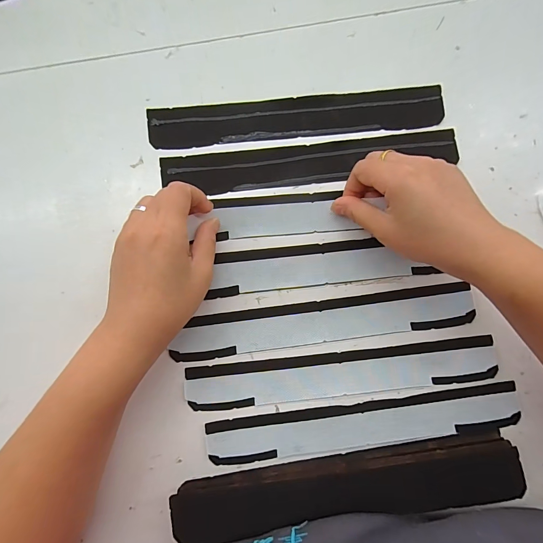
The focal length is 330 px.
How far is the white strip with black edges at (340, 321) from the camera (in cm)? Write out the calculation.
Edges: (171, 344), (473, 301)
True size ≈ 26.4 cm
Size in pixels = sqrt((473 - 171)^2 + (344 - 301)^2) = 305 px
Distance = focal length * true size / size in pixels = 330 * 26.4 / 305 = 28.6 cm
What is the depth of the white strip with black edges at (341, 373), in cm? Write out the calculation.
Edges: (185, 396), (495, 356)
True size ≈ 26.7 cm
Size in pixels = sqrt((495 - 185)^2 + (396 - 356)^2) = 313 px
Distance = focal length * true size / size in pixels = 330 * 26.7 / 313 = 28.2 cm
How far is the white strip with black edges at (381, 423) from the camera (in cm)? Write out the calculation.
Edges: (205, 447), (519, 404)
True size ≈ 26.5 cm
Size in pixels = sqrt((519 - 205)^2 + (447 - 404)^2) = 317 px
Distance = focal length * true size / size in pixels = 330 * 26.5 / 317 = 27.6 cm
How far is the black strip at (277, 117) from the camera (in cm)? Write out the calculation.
Edges: (148, 130), (443, 104)
True size ≈ 26.3 cm
Size in pixels = sqrt((443 - 148)^2 + (130 - 104)^2) = 296 px
Distance = focal length * true size / size in pixels = 330 * 26.3 / 296 = 29.3 cm
